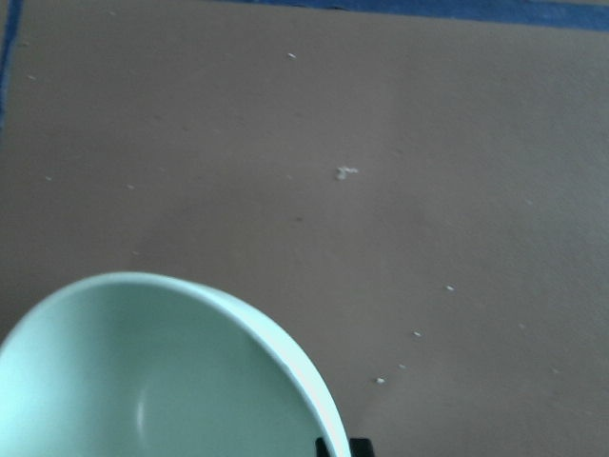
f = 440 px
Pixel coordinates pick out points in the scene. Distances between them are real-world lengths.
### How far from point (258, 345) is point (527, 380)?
10.9 cm

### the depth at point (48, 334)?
17.5 cm

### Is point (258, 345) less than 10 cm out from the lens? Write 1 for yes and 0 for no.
0

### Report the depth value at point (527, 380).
17.6 cm

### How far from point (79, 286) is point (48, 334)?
2.4 cm

